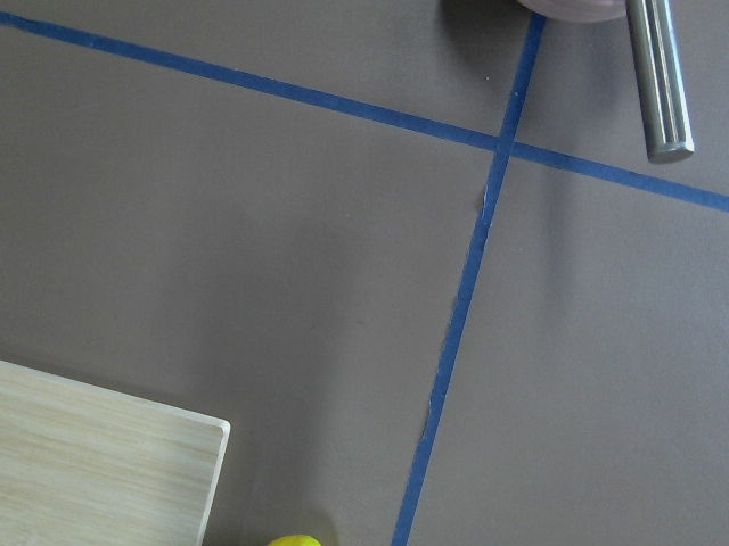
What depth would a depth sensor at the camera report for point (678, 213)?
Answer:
35.5 centimeters.
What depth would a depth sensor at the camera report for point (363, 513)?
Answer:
35.3 centimeters.
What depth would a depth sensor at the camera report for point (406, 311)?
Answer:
35.5 centimeters.
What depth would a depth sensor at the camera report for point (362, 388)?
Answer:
35.4 centimeters.
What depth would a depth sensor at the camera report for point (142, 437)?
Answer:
34.5 centimeters.
